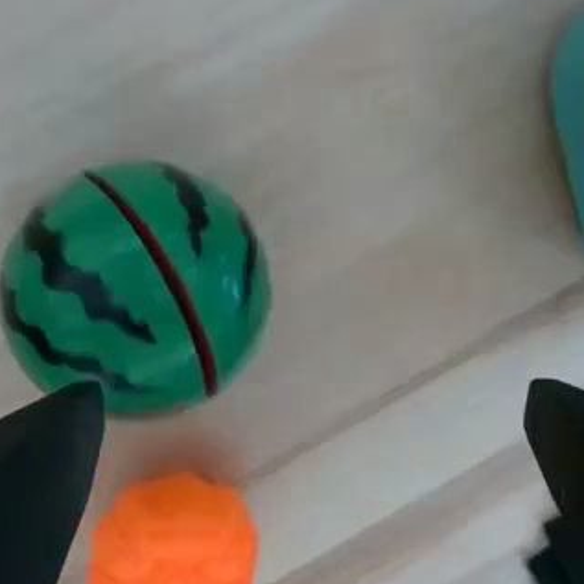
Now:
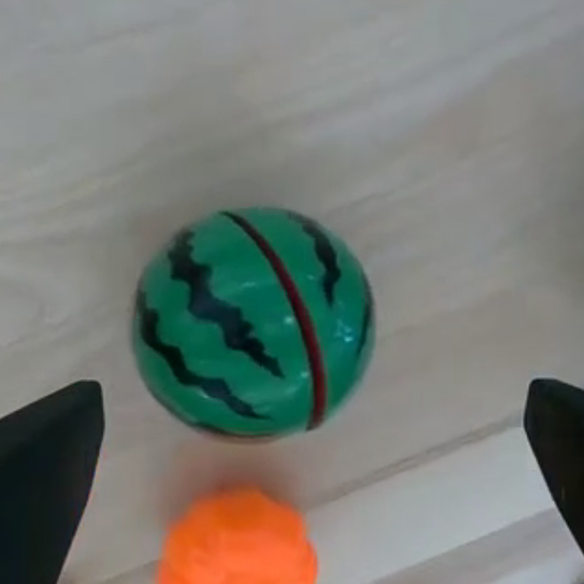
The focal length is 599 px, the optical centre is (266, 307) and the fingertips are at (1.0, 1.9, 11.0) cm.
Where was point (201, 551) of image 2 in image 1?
[126, 541]
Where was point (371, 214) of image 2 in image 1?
[263, 158]
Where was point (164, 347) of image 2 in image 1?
[26, 327]
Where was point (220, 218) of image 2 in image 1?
[79, 180]
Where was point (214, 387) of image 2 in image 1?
[85, 364]
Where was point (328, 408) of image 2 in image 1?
[223, 370]
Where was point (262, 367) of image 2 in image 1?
[132, 335]
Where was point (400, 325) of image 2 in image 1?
[314, 274]
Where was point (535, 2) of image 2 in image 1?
out of view
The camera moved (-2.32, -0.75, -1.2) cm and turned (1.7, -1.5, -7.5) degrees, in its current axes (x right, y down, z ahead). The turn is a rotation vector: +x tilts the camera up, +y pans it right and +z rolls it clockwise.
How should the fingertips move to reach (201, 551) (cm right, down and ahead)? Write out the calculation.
Same point in image 1: (126, 541)
Lens distortion: small
Without the rotation = (126, 541) rotated by (-1.7, 1.5, 7.5) degrees = (110, 541)
Disparity in x = 110 - 201 = -91 px
Pixels from centre = 110 - 266 = -156 px
Depth = (focal length * move right - pixels from centre * move ahead) / disparity = (599 * (-2.32) - (-156) * (-1.2)) / (-91) = (-1389.68 - 187.2) / (-91) = -1576.88 / (-91) = 17.3 cm
Right of the camera = (x - centre x) * depth / focal length = (201 - 266) * 17.3 / 599 = -1.9 cm
Down from the camera = (y - centre y) * depth / focal length = (551 - 307) * 17.3 / 599 = 7.0 cm
From the fingertips = (right, down, depth) - fingertips = (-1.9, 7.0, 17.3) - (1.0, 1.9, 11.0) = (-2.9, 5.1, 6.3) cm
Between the fingers? no
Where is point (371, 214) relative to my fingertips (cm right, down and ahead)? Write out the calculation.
Same point in image 1: (263, 158)
Lens distortion: small
Without the rotation = (263, 158) rotated by (-1.7, 1.5, 7.5) degrees = (297, 179)
Disparity in x = 297 - 371 = -74 px
Pixels from centre = 297 - 266 = 31 px
Depth = (focal length * move right - pixels from centre * move ahead) / disparity = (599 * (-2.32) - 31 * (-1.2)) / (-74) = (-1389.68 - (-37.2)) / (-74) = -1352.48 / (-74) = 18.3 cm
Right of the camera = (x - centre x) * depth / focal length = (371 - 266) * 18.3 / 599 = 3.2 cm
Down from the camera = (y - centre y) * depth / focal length = (214 - 307) * 18.3 / 599 = -2.8 cm
From the fingertips = (right, down, depth) - fingertips = (3.2, -2.8, 18.3) - (1.0, 1.9, 11.0) = (2.2, -4.7, 7.3) cm
Between the fingers? no
